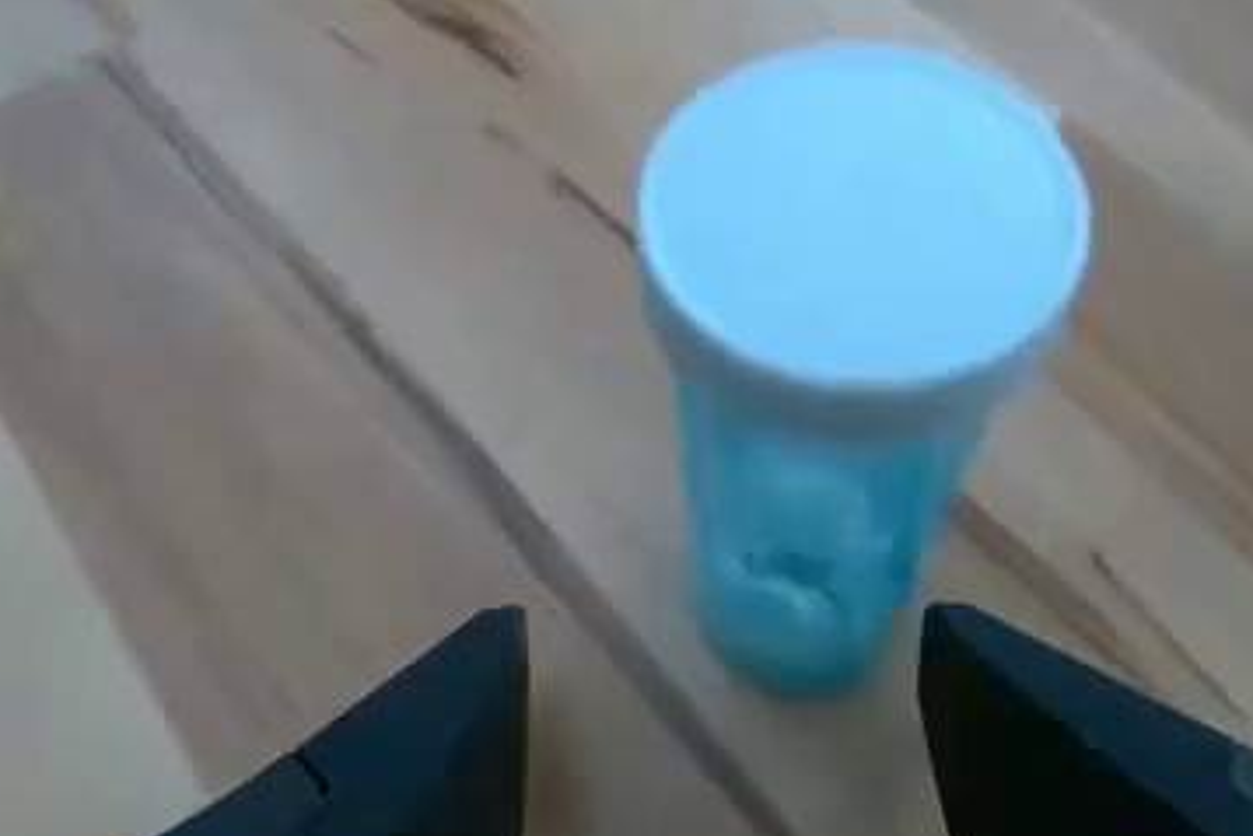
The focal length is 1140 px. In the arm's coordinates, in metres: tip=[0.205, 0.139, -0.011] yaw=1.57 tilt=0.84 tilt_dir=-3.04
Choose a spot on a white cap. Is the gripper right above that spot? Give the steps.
White cap: at (855, 351)
Where the gripper would land: (743, 651)
Offset right in the image ≈ 0.008 m
Offset up in the image ≈ -0.001 m
Image right, in the arm's axes = (cos(yaw), sin(yaw)) = (cos(1.57), sin(1.57)) = (0.001, 1.000)
Image up, in the arm's axes = (-sin(yaw), cos(yaw)) = (-1.000, 0.001)
Move = offset right × image right + offset up × image up = 0.008 × (0.001, 1.000) + (-0.001) × (-1.000, 0.001) = (0.001, 0.008) m
Target = tip + move = (0.205, 0.139) + (0.001, 0.008) = (0.206, 0.147) m
Distance to move = √(0.001² + 0.008²) = 0.008 m
Lined up (within 0.02 m)? 0.008 < 0.02, so yes
